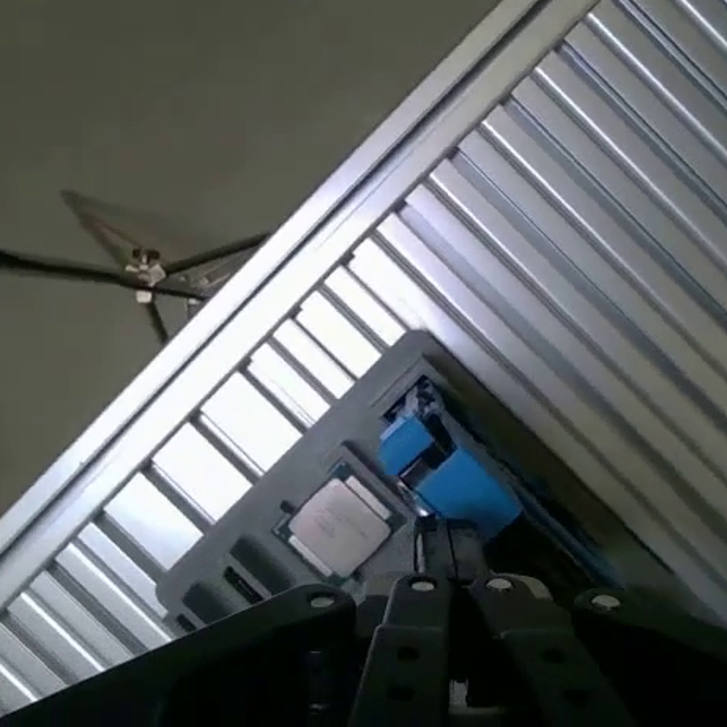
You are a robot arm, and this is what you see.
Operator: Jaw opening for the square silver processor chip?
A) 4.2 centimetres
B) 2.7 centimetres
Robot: A) 4.2 centimetres
